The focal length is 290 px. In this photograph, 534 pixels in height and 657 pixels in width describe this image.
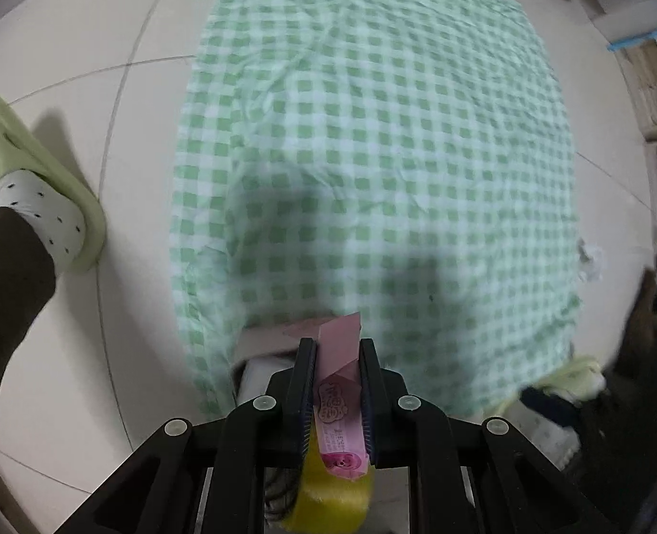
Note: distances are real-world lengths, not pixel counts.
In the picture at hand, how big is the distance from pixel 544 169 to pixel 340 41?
328 mm

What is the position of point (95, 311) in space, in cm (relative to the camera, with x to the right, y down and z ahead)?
(-23.5, 4.4, 22.4)

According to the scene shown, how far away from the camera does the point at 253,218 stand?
249 mm

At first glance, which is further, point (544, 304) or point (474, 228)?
point (544, 304)

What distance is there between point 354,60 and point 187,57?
0.18m

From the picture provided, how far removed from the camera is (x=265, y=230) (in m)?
0.25

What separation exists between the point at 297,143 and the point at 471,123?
0.21 metres

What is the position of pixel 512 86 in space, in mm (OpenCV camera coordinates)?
(265, -266, 306)

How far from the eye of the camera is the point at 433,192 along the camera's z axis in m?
0.29

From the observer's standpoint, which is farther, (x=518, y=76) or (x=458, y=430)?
(x=518, y=76)

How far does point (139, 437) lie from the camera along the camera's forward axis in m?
0.24

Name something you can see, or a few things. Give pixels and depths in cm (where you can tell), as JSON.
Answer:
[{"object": "flat pink box", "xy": [340, 406], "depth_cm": 10.1}, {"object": "green checked cloth", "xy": [375, 149], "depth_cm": 27.1}, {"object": "yellow box", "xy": [331, 502]}, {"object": "white tiled floor", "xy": [97, 330], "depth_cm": 22.6}]

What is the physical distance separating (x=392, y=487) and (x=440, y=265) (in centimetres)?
31.2

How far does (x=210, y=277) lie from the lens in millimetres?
247

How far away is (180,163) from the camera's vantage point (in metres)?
0.23

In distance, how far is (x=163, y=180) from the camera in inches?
9.17

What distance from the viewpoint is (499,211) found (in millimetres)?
310

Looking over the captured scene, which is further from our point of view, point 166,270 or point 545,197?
point 545,197
